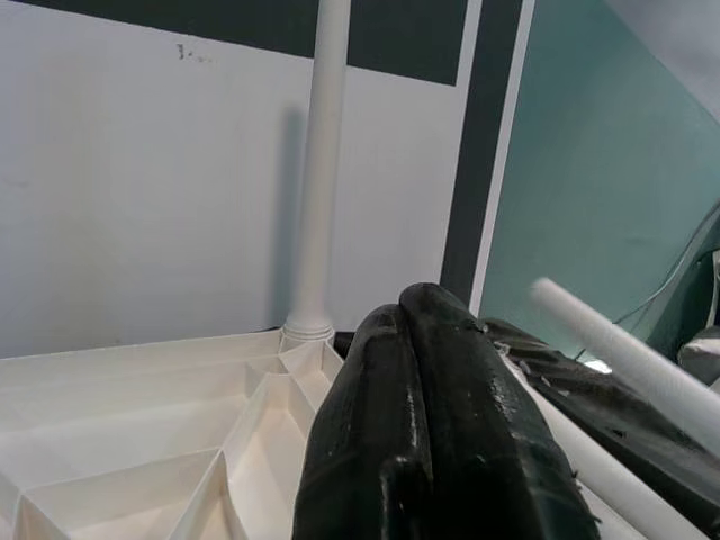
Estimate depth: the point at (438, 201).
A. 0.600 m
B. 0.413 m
A
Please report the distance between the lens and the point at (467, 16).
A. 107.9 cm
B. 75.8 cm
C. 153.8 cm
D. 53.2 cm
D
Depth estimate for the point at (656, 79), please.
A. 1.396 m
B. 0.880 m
B
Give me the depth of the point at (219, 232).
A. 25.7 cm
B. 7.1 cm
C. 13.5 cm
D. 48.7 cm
D
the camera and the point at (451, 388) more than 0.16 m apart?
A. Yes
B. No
B
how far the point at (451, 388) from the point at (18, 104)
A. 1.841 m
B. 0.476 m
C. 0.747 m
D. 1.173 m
B
